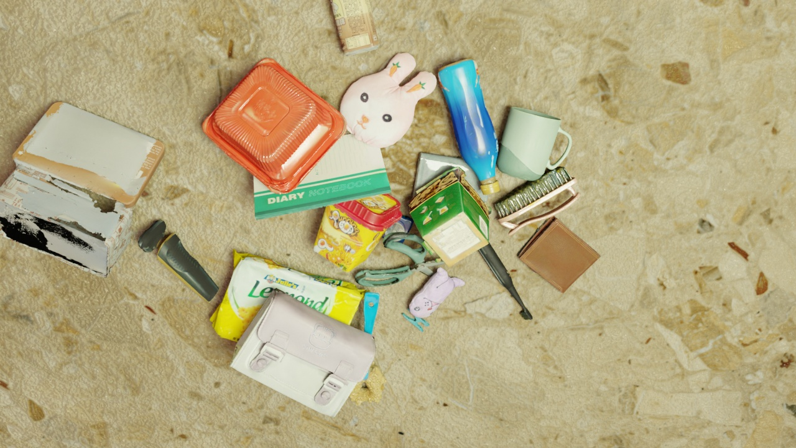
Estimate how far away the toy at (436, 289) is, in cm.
103.6
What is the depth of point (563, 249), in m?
1.028
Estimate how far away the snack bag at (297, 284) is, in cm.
100.2
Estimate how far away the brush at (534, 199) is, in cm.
99.0
